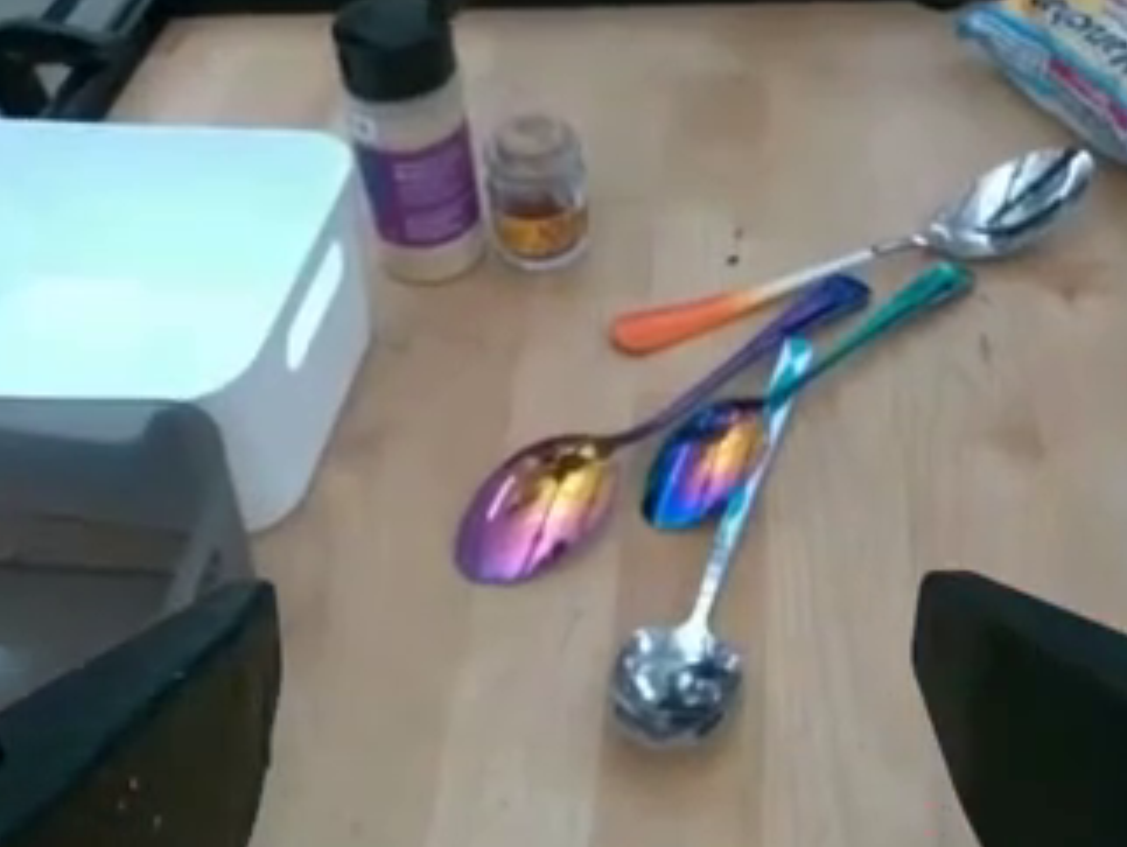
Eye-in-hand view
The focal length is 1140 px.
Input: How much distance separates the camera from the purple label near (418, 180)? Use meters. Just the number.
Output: 0.443
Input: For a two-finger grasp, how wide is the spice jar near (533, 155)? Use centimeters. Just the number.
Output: 4.0
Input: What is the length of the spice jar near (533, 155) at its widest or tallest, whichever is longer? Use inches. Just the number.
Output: 2.4
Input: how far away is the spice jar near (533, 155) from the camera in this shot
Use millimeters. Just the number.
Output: 447
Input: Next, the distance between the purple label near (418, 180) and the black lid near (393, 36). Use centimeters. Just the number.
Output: 5.8
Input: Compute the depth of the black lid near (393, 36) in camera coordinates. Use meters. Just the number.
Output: 0.407
